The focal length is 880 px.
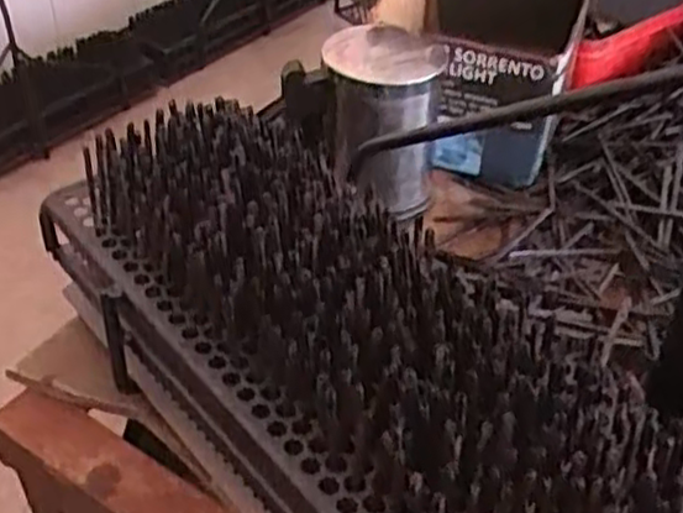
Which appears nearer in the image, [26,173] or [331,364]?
[331,364]

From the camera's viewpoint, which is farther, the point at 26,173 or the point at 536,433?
the point at 26,173

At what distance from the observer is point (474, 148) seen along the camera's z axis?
0.652m

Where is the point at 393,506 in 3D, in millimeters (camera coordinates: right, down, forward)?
(20, 96, 336)

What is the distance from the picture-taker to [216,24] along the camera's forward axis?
6.602 ft

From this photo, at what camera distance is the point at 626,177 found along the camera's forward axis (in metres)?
0.641

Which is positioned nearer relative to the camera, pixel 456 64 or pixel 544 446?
pixel 544 446

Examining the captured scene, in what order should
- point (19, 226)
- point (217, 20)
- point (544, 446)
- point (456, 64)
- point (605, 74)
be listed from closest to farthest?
point (544, 446)
point (456, 64)
point (605, 74)
point (19, 226)
point (217, 20)

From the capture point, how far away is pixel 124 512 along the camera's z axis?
447mm

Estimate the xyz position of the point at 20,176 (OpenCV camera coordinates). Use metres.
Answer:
(-0.562, -0.140, 1.530)

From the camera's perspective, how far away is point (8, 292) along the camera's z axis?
1.366m

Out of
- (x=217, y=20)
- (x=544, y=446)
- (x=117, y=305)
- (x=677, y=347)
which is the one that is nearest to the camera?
(x=544, y=446)

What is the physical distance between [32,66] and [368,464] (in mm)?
1502

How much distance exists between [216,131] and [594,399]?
25.6 centimetres

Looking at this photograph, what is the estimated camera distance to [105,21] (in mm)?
1901

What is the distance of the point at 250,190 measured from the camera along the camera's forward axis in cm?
43.9

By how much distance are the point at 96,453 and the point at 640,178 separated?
422 millimetres

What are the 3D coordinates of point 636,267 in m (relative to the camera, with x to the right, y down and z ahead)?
(0.192, 0.007, 0.575)

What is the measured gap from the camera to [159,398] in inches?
18.48

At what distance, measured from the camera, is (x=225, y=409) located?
1.250 feet

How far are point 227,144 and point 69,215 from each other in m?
0.093

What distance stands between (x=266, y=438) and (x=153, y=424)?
13.7 centimetres

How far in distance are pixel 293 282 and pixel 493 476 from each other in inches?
4.87
